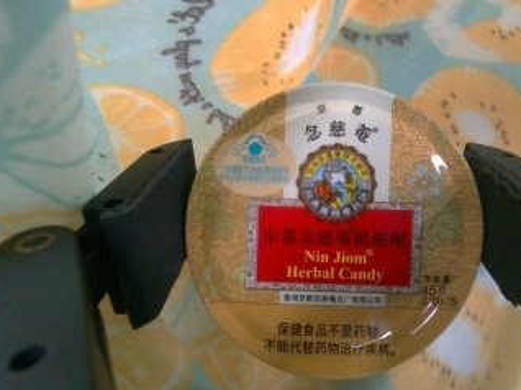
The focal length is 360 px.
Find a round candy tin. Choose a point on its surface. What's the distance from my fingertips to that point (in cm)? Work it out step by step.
Where the fingertips would meet: pixel (318, 181), depth: about 10.8 cm
Round candy tin: pixel (335, 208), depth: about 7.6 cm
Forward = object depth - fingertip depth = 7.6 - 10.8 = -3.2 cm
Right of the fingertips: about 0.2 cm
Down from the fingertips: about 0.7 cm
Distance = sqrt(forward^2 + right^2 + down^2) = sqrt((-3.2)^2 + 0.2^2 + 0.7^2) = 3.3 cm
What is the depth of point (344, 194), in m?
0.076
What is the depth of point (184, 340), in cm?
10.8
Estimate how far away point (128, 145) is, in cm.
12.3
